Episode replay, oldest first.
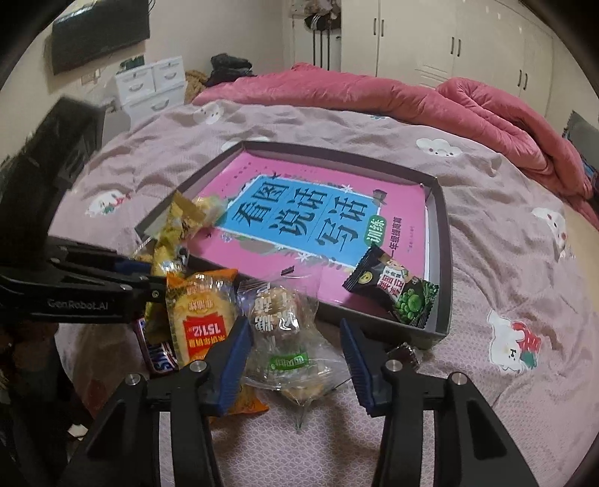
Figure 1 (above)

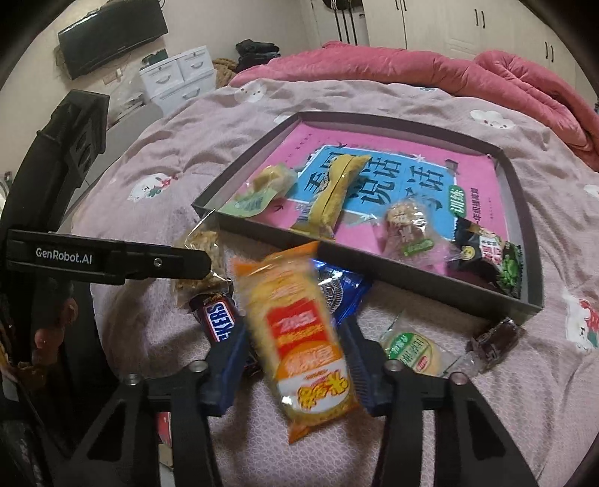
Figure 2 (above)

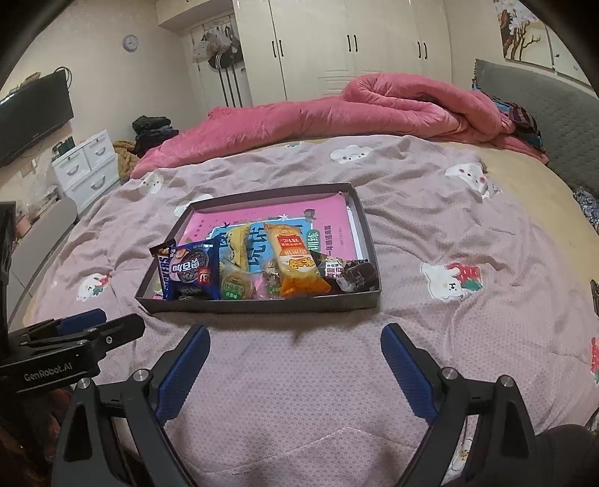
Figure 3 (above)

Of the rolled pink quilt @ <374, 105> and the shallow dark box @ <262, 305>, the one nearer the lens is the shallow dark box.
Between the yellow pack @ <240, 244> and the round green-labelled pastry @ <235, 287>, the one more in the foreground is the round green-labelled pastry.
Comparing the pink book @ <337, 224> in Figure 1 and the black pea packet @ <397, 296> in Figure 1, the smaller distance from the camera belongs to the black pea packet.
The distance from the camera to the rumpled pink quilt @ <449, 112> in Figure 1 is 455 mm.
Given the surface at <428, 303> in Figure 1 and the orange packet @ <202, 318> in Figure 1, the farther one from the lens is the surface at <428, 303> in Figure 1.
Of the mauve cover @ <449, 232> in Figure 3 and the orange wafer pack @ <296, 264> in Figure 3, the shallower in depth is the orange wafer pack.
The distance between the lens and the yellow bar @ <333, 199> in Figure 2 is 171 mm.
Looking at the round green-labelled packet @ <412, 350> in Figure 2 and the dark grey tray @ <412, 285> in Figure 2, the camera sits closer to the round green-labelled packet.
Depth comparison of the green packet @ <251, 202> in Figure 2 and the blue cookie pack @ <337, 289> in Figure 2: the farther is the green packet.
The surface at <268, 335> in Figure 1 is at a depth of 106 mm.
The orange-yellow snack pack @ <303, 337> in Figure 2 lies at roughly 105 mm from the camera.
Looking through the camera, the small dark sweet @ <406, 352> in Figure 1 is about 130 mm away.
